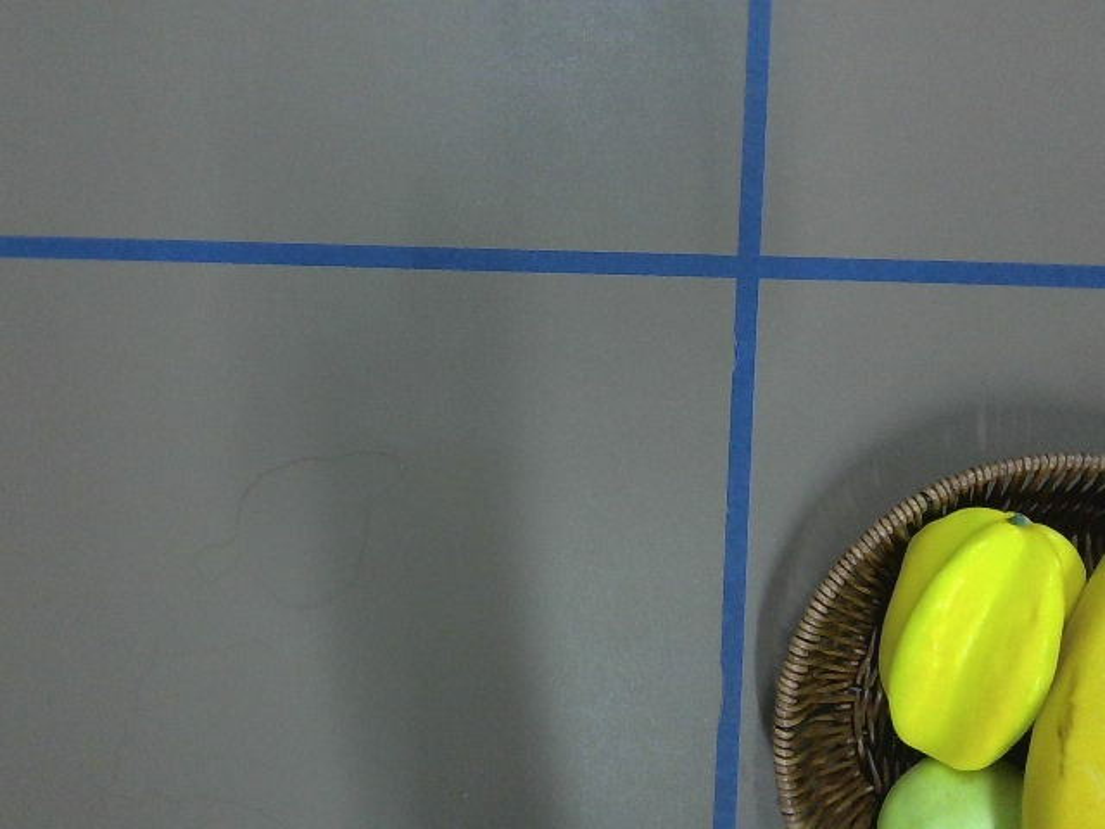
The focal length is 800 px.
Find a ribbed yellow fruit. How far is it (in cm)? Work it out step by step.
Pixel: (979, 641)
Opposite edges: (932, 757), (1013, 513)
Apparent size = √((1013 - 932)² + (757 - 513)²) = 257 px
Actual size ≈ 9.7 cm
Depth = focal length · actual size / apparent size = 800 · 9.7 / 257 = 30.2 cm
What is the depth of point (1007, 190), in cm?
35.3
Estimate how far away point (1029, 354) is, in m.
0.355
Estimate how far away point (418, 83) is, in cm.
36.1
